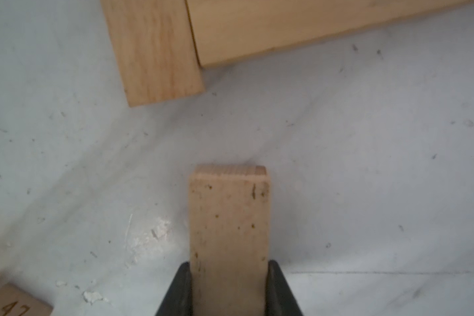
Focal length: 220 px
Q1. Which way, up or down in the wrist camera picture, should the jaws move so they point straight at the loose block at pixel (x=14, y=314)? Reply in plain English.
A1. Pointing the TCP at the loose block at pixel (x=14, y=314) means moving it in the image down.

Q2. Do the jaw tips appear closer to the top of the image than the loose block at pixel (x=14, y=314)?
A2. Yes.

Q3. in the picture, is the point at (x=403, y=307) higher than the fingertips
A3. No.

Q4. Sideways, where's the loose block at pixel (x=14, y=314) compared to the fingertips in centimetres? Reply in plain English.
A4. The left-right offset of the loose block at pixel (x=14, y=314) with respect to the end effector is 9.3 centimetres left.

